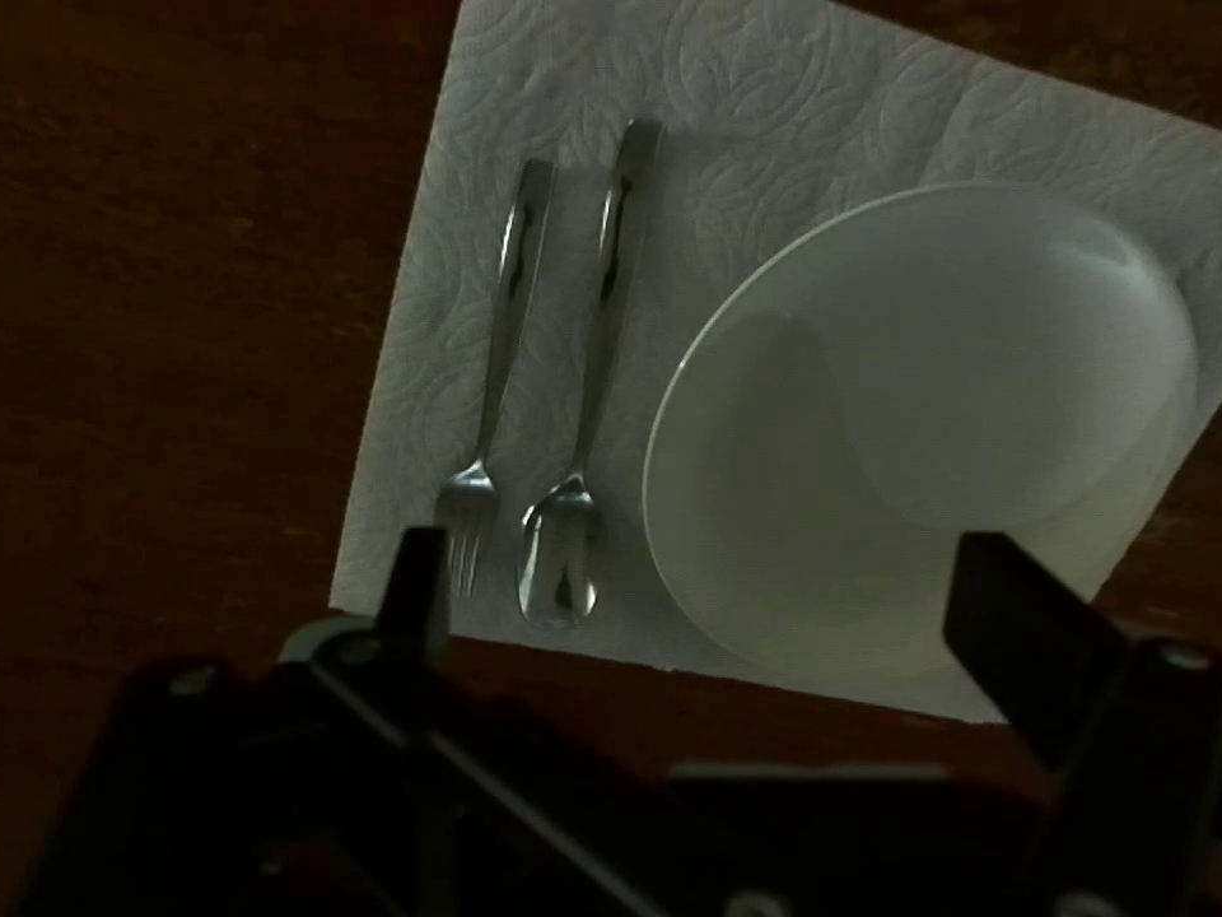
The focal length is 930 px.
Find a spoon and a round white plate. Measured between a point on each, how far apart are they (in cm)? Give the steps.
Spoon: pixel (560, 520), depth ~ 39.6 cm
Round white plate: pixel (928, 392), depth ~ 37.5 cm
Difference in the image plane ~ 15.6 cm
Depth difference = 39.6 - 37.5 = 2.1 cm
Total distance = sqrt(difference in the image plane**2 + depth difference**2) = sqrt(15.6**2 + 2.1**2) = 15.7 cm
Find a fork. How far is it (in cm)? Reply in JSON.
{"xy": [470, 501], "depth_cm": 38.7}
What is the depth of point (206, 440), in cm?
36.8
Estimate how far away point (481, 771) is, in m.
0.09
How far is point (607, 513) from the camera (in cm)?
39.9
